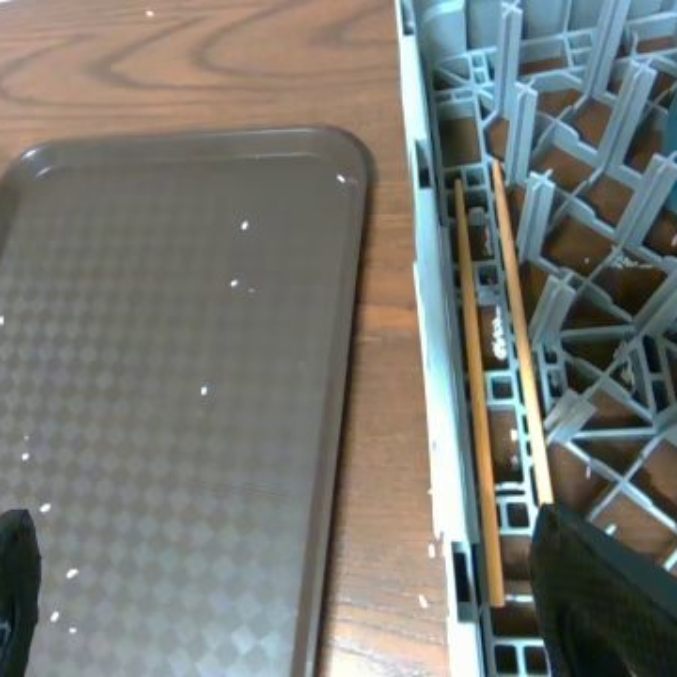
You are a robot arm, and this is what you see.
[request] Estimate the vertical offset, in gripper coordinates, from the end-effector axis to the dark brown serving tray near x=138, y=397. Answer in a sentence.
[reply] For the arm to point straight at the dark brown serving tray near x=138, y=397, its up/down shift in the gripper's frame is 0.135 m down.
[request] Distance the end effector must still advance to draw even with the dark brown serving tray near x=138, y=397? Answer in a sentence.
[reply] The along-axis distance from the fingertips to the dark brown serving tray near x=138, y=397 works out to 0.278 m.
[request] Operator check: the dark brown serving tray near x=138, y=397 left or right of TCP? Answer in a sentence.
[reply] Relative to the end effector, the dark brown serving tray near x=138, y=397 falls on the left.
